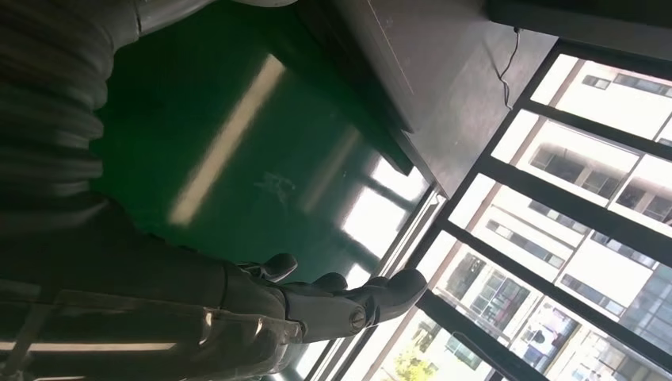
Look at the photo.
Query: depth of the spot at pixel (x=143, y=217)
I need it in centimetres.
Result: Maybe 24.4 centimetres.
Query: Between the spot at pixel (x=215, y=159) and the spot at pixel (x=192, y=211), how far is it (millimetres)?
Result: Straight line: 46 millimetres.
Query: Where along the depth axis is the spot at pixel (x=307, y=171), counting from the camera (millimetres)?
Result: Roughly 352 millimetres.
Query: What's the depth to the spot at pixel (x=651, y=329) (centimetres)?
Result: It's about 177.6 centimetres away.
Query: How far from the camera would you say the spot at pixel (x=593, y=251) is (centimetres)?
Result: About 190.2 centimetres.
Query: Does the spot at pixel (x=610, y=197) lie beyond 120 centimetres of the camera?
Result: yes
